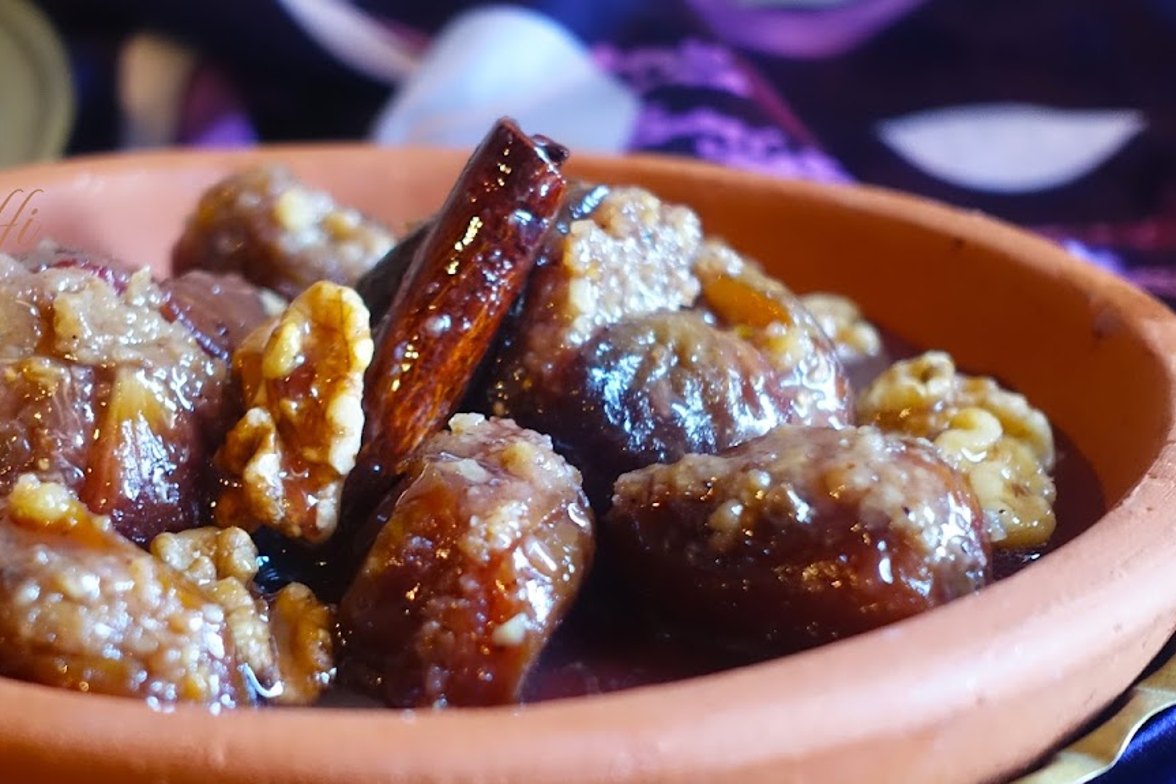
[request] please estimate depth for the cooked fig @ [19, 402]
Round it.
[reply] Roughly 24 cm.
[request] Camera-to-spot at pixel [29, 651] range? Round it.
[reply] Roughly 21 cm.
[request] What depth does the camera see the walnut piece @ [297, 416] at? Round it.
[reply] Roughly 24 cm.
